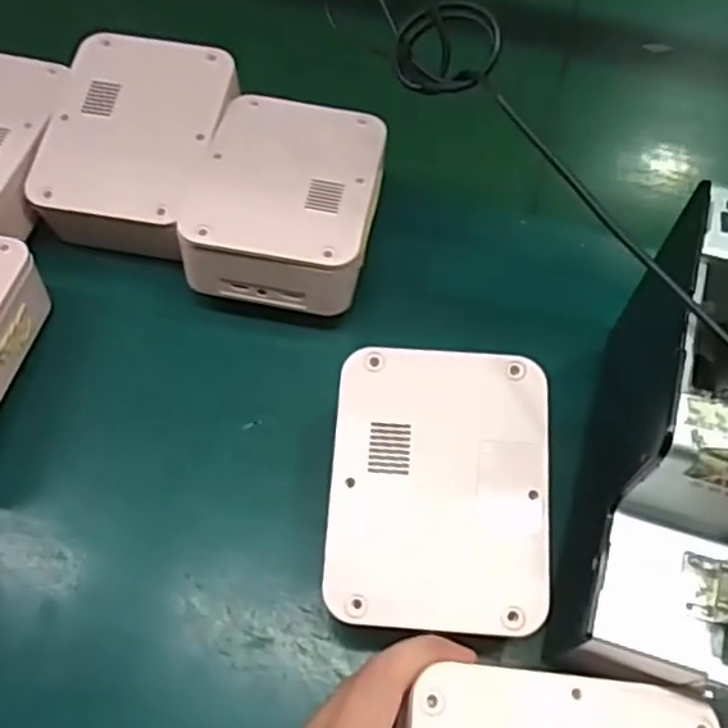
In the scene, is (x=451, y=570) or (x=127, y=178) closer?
(x=451, y=570)

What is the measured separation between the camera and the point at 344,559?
0.34m

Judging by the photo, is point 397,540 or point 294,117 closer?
point 397,540

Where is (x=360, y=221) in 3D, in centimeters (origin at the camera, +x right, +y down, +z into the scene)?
(-0.2, -7.8, 41.9)

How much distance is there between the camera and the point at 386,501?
34.6 cm

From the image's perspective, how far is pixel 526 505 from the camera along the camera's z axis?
1.127ft

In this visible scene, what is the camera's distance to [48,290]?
444 millimetres

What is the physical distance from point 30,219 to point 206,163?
110 mm

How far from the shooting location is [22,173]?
43.6 centimetres

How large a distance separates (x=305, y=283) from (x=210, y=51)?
167 mm

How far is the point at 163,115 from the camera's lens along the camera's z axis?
45.0 cm

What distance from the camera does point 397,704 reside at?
306 millimetres

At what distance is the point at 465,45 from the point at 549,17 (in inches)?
3.29

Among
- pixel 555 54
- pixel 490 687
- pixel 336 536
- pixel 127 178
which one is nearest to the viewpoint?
pixel 490 687

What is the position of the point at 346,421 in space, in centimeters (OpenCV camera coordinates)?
(-0.8, 2.7, 36.0)

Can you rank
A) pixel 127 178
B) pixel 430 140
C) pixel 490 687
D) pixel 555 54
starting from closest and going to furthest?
pixel 490 687, pixel 127 178, pixel 555 54, pixel 430 140

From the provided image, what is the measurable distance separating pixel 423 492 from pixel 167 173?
0.23m

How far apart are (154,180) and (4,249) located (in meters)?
0.09

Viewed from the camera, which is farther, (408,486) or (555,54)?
(555,54)

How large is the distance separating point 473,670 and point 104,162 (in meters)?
0.33

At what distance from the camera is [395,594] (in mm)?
333

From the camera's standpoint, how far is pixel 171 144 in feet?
1.45

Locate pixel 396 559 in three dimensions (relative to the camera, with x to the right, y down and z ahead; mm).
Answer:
(14, 86, 337)
